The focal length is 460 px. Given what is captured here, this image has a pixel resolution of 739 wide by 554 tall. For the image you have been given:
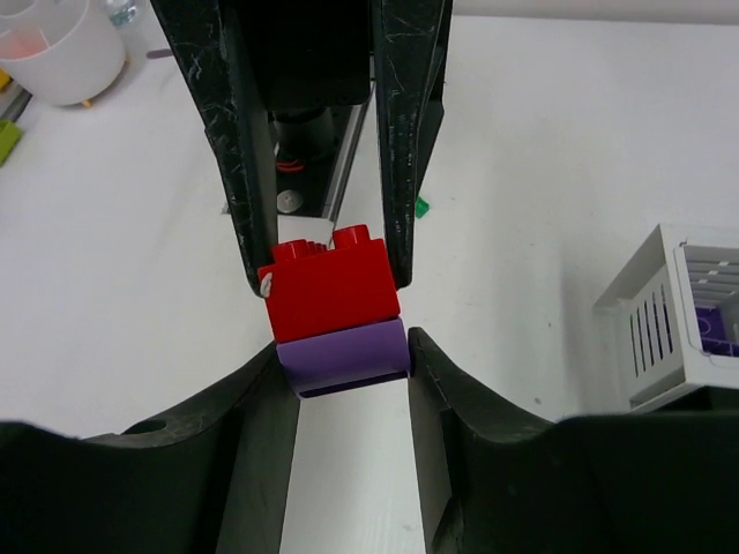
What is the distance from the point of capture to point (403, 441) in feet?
1.205

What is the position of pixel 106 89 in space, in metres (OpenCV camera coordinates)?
(-0.365, -0.263, 0.621)

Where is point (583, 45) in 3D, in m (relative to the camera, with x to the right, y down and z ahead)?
(0.273, -0.302, 0.581)

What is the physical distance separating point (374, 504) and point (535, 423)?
1.020 ft

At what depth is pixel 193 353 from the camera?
0.417 metres

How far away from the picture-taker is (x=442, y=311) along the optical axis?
420mm

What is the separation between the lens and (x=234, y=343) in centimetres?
41.8

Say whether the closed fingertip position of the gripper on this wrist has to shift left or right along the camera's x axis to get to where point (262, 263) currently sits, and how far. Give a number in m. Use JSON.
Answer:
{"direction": "left", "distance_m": 0.024}

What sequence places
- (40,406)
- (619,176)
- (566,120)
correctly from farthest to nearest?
(566,120), (619,176), (40,406)

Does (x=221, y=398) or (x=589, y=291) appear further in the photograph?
(x=589, y=291)

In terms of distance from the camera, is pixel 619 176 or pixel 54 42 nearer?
pixel 619 176

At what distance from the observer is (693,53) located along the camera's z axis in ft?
1.829

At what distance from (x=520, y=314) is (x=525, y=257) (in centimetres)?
6.1

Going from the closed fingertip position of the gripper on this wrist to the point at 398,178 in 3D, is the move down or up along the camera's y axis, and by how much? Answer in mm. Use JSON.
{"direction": "up", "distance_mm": 45}

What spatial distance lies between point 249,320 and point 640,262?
32.9 cm

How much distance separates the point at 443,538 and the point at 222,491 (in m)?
0.039

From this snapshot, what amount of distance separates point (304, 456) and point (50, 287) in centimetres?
32.5

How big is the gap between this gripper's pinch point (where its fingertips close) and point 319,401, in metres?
0.257

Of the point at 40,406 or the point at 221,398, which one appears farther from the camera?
the point at 40,406

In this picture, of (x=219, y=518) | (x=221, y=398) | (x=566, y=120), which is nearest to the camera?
(x=219, y=518)

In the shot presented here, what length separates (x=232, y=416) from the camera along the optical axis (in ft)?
0.262

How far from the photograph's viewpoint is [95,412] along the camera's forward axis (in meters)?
0.397

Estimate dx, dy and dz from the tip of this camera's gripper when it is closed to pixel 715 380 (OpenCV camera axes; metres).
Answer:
(0.192, 0.035, 0.097)

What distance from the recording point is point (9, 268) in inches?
19.14

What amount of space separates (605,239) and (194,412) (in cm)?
44.7

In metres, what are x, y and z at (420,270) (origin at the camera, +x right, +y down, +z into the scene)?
(0.047, -0.009, 0.442)

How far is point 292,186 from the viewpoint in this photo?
0.498 m
